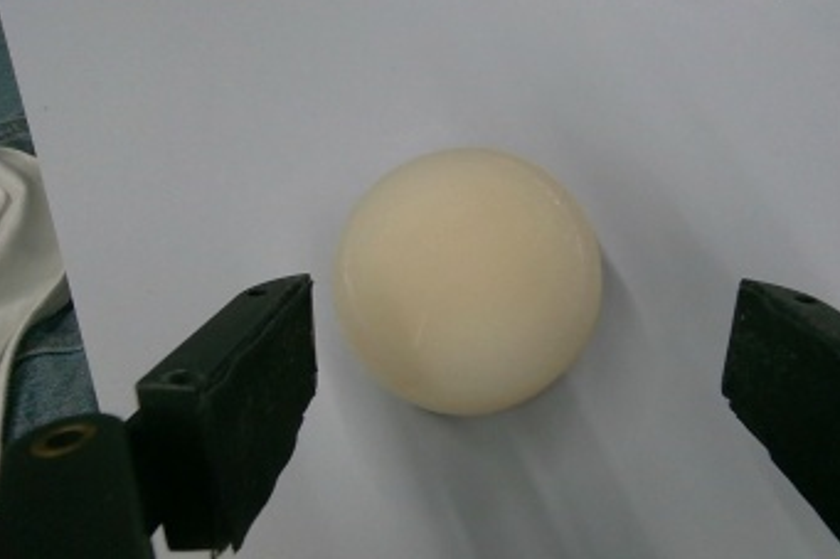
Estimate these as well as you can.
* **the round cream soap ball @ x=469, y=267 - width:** 61 mm
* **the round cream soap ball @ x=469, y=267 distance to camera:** 118 mm
